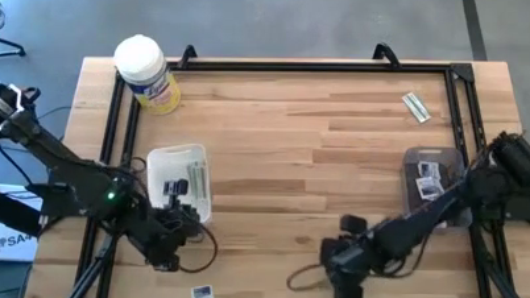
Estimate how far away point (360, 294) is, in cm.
86.5
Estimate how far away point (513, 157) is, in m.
0.667
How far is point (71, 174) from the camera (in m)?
0.680
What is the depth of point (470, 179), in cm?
66.1
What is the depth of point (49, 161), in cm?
67.2
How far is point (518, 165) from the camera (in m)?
0.663
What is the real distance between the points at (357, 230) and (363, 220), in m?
0.026
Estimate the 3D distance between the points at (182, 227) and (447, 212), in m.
0.468
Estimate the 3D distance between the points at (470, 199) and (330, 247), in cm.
31.1
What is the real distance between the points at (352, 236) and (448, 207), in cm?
28.6
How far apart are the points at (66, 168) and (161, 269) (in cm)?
26.7
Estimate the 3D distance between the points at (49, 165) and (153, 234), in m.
0.199
